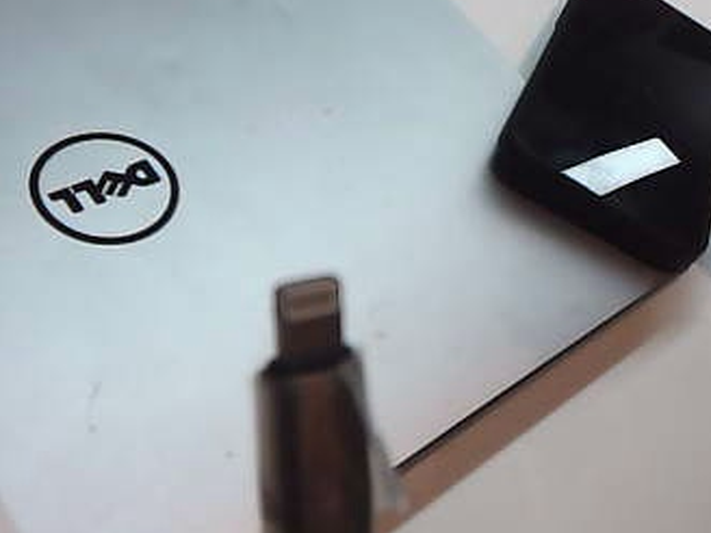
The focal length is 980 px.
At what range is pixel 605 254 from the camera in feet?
1.070

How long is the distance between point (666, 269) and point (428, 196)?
8.5 centimetres

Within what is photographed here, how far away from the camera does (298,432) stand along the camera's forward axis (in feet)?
0.276

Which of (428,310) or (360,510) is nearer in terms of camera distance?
(360,510)

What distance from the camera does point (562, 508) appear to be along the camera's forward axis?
290 millimetres

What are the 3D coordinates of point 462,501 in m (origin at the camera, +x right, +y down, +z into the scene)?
(0.031, 0.067, 0.283)

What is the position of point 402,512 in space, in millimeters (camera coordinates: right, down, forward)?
(13, 68, 275)

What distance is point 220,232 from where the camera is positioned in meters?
0.290

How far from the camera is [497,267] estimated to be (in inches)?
12.22

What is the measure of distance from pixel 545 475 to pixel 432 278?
0.068 meters

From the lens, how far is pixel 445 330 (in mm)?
292

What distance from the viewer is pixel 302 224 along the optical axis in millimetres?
299

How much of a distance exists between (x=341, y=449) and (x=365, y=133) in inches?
9.80

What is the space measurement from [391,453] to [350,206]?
3.21 inches

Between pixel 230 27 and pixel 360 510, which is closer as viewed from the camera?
pixel 360 510

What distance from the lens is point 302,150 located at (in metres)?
0.315

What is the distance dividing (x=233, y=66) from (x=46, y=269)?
9.9 centimetres

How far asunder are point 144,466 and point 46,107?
11.6 cm

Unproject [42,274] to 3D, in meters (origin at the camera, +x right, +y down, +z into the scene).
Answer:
(-0.082, 0.002, 0.268)

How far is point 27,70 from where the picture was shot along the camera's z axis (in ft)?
0.999

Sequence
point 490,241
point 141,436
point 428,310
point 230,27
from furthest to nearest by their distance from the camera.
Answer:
point 230,27 → point 490,241 → point 428,310 → point 141,436

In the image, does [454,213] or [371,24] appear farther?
[371,24]

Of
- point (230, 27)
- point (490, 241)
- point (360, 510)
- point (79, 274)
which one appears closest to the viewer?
point (360, 510)
